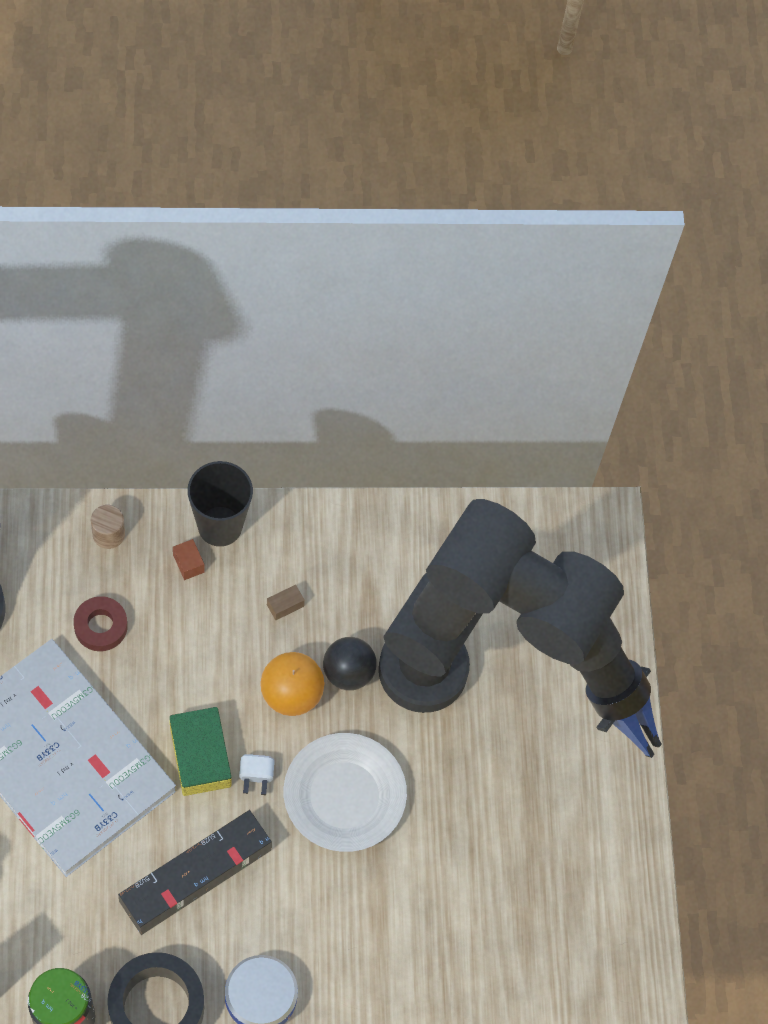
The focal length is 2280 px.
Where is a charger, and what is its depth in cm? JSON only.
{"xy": [256, 771], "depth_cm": 277.0}
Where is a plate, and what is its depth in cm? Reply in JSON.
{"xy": [345, 792], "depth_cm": 278.9}
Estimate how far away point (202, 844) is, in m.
2.714
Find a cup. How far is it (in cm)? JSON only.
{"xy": [220, 501], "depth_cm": 292.4}
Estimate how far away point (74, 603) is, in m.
2.871
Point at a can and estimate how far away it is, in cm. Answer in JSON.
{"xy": [261, 991], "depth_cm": 265.0}
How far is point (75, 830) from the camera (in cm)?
272.6
